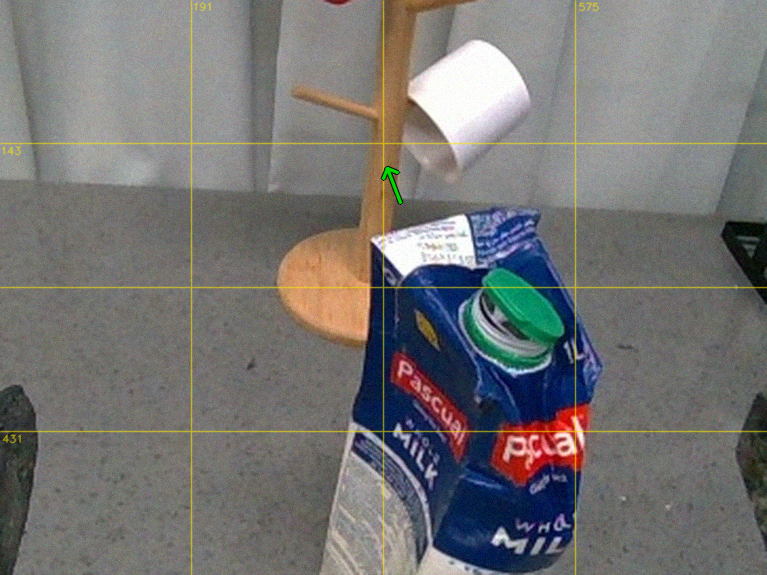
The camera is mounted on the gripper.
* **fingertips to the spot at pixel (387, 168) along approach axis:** 41.2 cm
